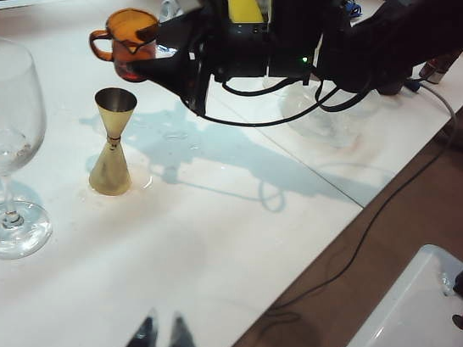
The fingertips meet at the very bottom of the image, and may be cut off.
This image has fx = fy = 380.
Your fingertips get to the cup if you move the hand 7.5 centimeters left, 0.4 centimeters up and 37.7 centimeters forward.
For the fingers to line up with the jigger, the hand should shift 9.4 centimeters left.
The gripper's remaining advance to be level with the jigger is 33.5 centimeters.
